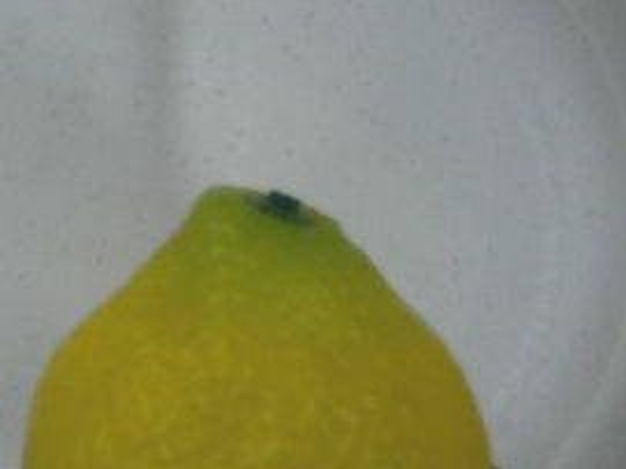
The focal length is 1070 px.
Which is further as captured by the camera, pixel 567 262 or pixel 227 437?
pixel 567 262

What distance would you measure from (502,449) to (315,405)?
0.082 metres

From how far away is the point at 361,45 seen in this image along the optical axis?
0.187 meters

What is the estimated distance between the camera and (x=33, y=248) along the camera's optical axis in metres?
0.186

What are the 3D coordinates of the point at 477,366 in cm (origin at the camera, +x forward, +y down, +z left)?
(20.8, 2.4, -3.0)

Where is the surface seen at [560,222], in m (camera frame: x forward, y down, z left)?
(0.202, -0.002, -0.044)

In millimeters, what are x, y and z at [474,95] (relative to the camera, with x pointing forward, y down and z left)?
(193, -24, -28)

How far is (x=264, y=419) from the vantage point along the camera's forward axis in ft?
0.452

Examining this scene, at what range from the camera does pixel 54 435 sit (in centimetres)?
14.8

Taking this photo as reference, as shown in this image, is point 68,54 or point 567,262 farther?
point 567,262

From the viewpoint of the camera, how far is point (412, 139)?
19.3 cm

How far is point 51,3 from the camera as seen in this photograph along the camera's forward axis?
0.572 ft

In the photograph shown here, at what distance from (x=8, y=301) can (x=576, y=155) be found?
0.340 ft

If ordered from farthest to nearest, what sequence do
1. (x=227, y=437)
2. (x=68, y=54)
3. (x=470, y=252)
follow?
(x=470, y=252) > (x=68, y=54) > (x=227, y=437)

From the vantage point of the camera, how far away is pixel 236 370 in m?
0.140

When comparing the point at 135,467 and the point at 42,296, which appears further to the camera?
the point at 42,296

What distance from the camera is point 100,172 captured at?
0.184 m

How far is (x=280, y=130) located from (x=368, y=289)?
0.142 feet

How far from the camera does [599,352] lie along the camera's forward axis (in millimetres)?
209

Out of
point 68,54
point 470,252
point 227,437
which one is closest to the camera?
point 227,437

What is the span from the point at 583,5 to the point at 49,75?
0.299 ft

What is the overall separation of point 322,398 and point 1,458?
0.268 ft
